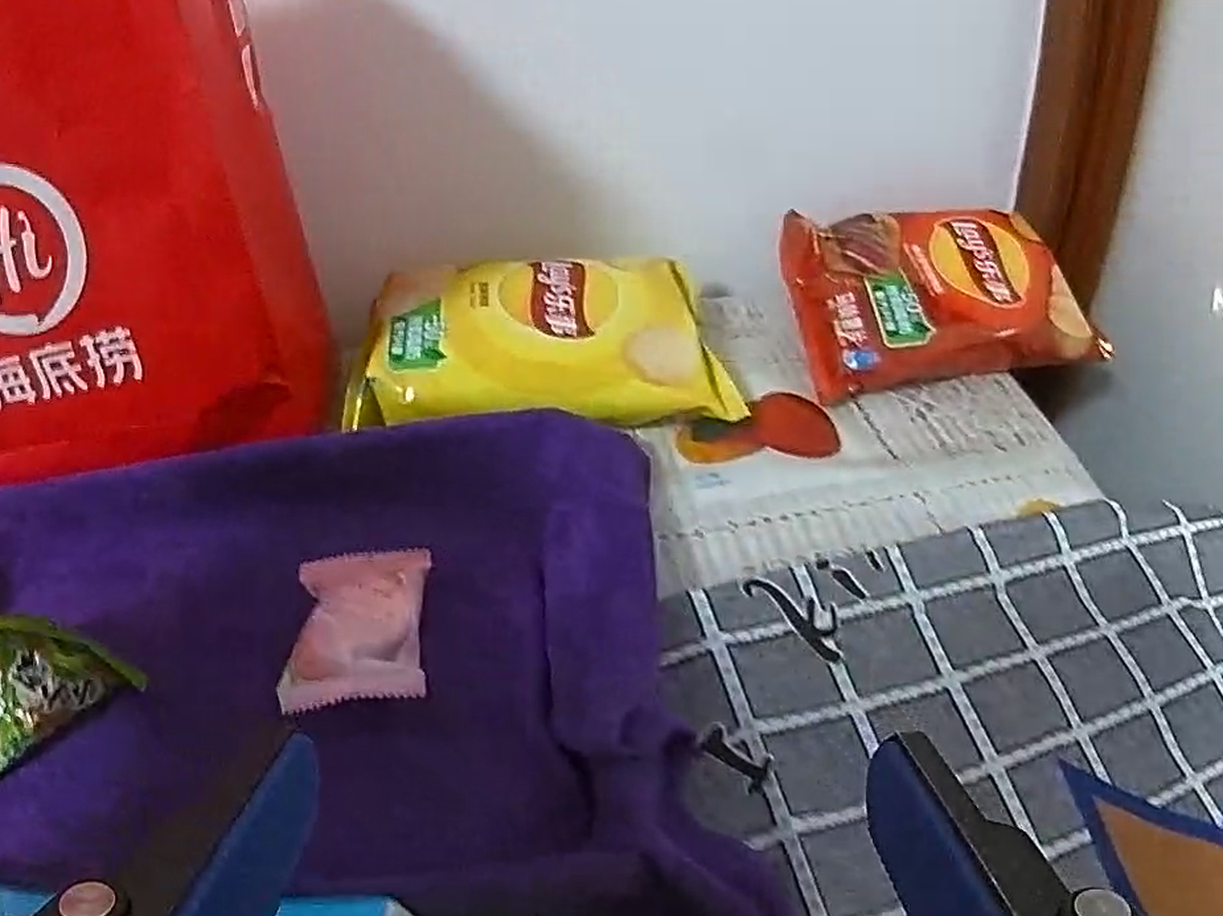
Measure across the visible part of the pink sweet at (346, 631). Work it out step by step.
Real size ≈ 4.5 cm
Edge pixels: (300, 630), (419, 635)
Apparent size = √((419 - 300)² + (635 - 630)²) = 119 px
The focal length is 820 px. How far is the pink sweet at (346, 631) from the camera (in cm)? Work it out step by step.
Depth = focal length · real size / apparent size = 820 · 4.5 / 119 = 31.0 cm
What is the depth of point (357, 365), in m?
0.389
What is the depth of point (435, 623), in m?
0.313
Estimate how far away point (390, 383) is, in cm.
36.8
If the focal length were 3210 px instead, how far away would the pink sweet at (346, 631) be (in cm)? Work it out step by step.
Depth = focal length · real size / apparent size = 3210 · 4.5 / 119 = 121.4 cm
